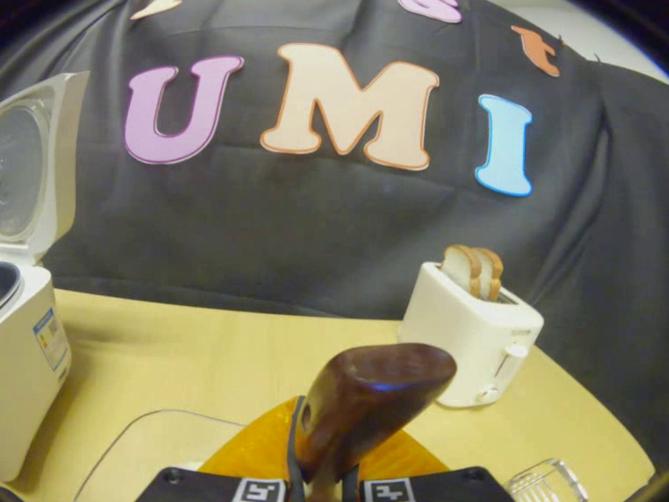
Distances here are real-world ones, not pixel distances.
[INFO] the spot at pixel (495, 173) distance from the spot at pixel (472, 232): 0.18 meters.
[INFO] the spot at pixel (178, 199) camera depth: 0.51 meters.
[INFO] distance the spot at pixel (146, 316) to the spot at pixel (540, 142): 1.03 meters.
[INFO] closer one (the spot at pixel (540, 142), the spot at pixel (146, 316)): The spot at pixel (146, 316).
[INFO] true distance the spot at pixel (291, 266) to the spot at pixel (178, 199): 0.29 meters.
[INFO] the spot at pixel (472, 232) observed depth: 0.62 meters.
